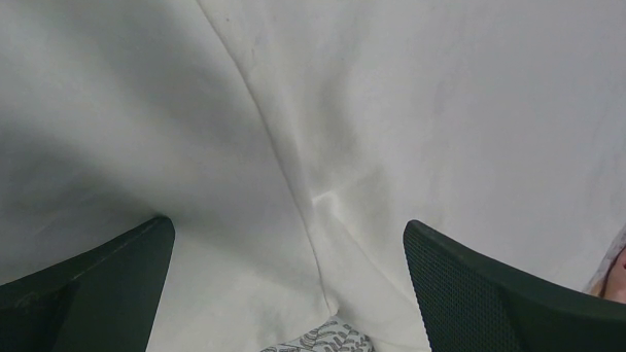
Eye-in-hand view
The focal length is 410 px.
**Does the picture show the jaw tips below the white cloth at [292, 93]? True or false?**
True

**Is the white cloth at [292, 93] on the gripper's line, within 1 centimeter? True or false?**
False

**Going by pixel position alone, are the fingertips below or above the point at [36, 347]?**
Above

